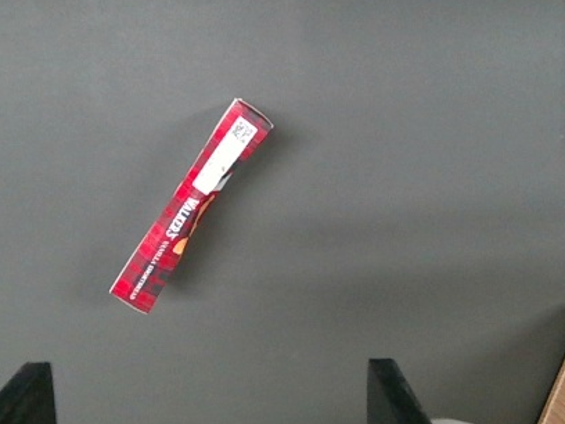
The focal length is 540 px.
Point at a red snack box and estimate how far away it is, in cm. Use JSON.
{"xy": [191, 207], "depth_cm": 49.3}
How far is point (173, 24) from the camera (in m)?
0.543
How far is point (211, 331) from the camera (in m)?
0.591
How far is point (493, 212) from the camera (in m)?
0.577
